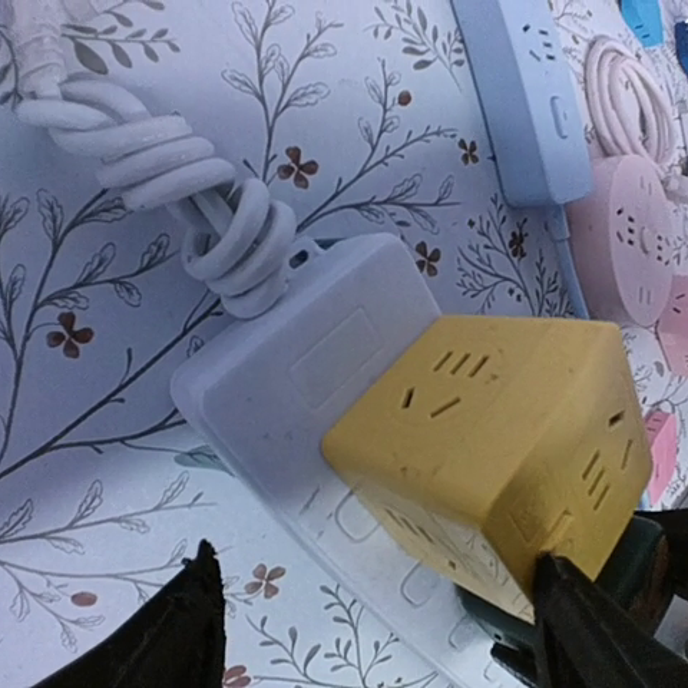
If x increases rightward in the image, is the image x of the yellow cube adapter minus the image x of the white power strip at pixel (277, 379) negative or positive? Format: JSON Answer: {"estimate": "positive"}
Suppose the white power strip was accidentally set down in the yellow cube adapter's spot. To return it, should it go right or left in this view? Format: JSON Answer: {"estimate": "left"}
